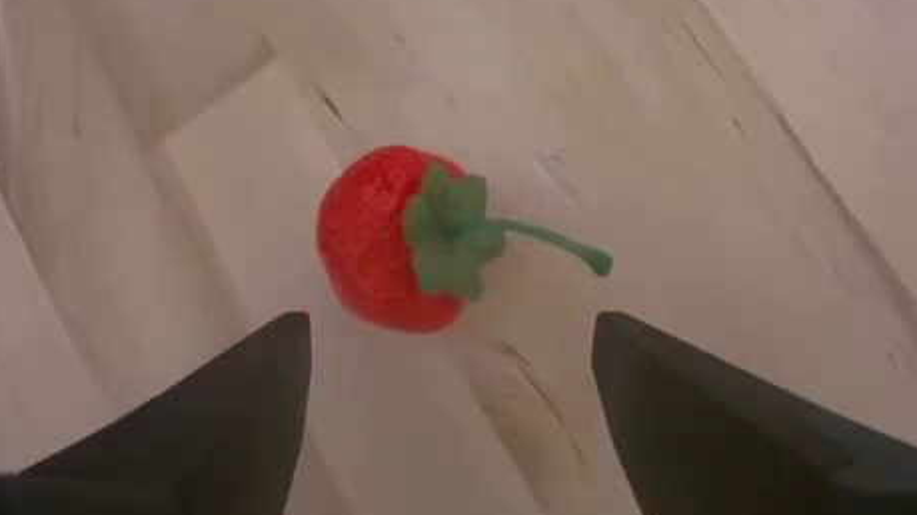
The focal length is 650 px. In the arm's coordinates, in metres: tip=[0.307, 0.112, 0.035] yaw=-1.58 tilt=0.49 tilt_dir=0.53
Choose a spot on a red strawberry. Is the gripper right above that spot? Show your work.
Red strawberry: at (404, 236)
Where the gripper would land: (495, 310)
Offset right in the picture ≈ -0.012 m
Offset up in the picture ≈ 0.017 m
Picture right, in the arm's axes = (cos(yaw), sin(yaw)) = (cos(-1.58), sin(-1.58)) = (-0.009, -1.000)
Picture up, in the arm's axes = (-sin(yaw), cos(yaw)) = (1.000, -0.009)
Move = offset right × picture right + offset up × picture up = -0.012 × (-0.009, -1.000) + 0.017 × (1.000, -0.009) = (0.017, 0.012) m
New position = tip + move = (0.307, 0.112) + (0.017, 0.012) = (0.324, 0.124) m
Length of the move = √(0.017² + 0.012²) = 0.021 m
Lined up (within 0.02 m)? 0.021 ≥ 0.02, so no
